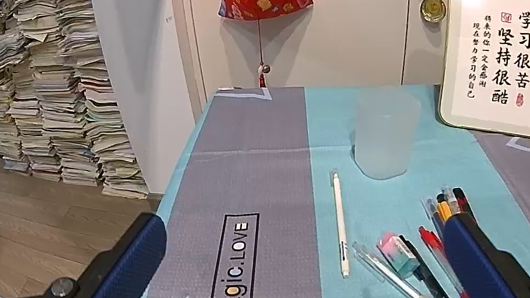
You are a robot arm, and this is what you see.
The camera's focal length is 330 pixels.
To be horizontally centred in the photo, the frosted plastic cup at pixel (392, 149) would need to move left.
The frosted plastic cup at pixel (392, 149) is offset from the white pen at pixel (335, 179), in the camera's directions, by 6.6 cm to the right, 3.7 cm up and 2.0 cm back.
